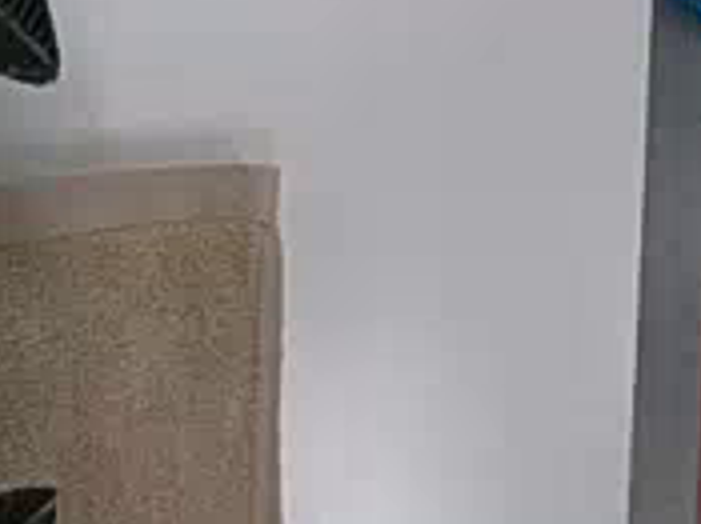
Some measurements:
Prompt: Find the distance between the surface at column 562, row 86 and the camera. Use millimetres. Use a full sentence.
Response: The depth of the surface at column 562, row 86 is 369 millimetres.

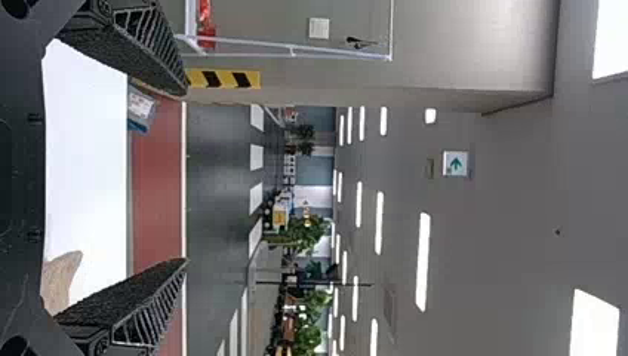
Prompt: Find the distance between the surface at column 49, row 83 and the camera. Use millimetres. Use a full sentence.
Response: The depth of the surface at column 49, row 83 is 372 millimetres.

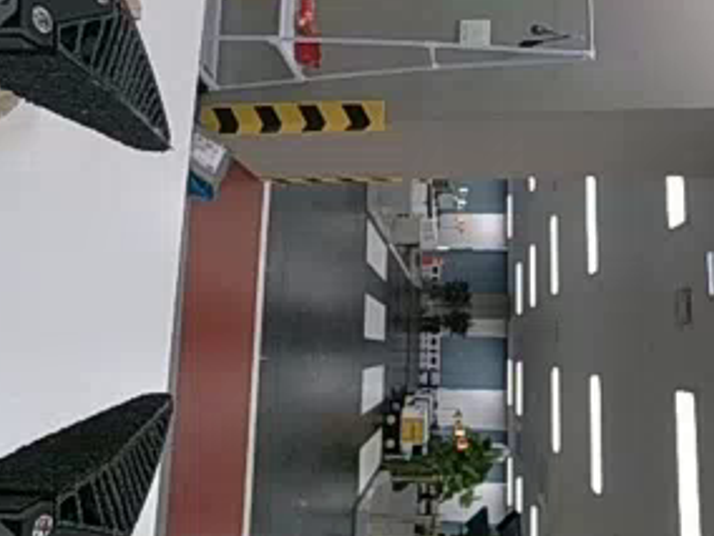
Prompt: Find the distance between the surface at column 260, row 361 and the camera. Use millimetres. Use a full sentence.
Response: The depth of the surface at column 260, row 361 is 3209 millimetres.

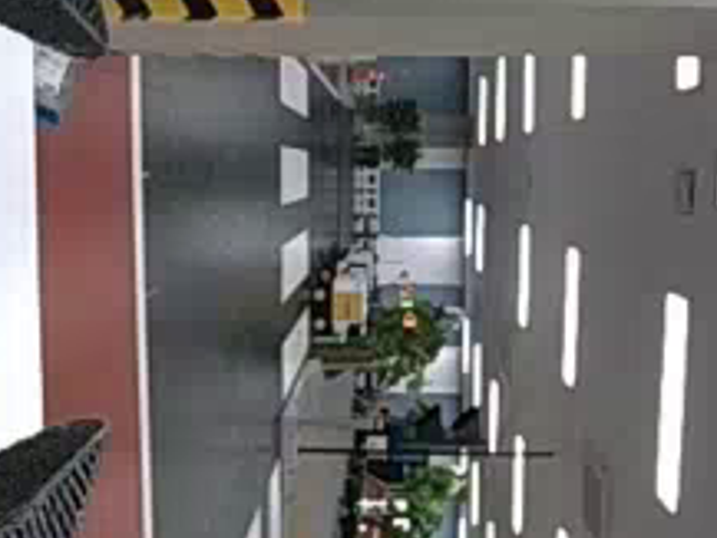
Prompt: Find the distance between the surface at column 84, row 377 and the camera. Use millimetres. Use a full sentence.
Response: The depth of the surface at column 84, row 377 is 2564 millimetres.

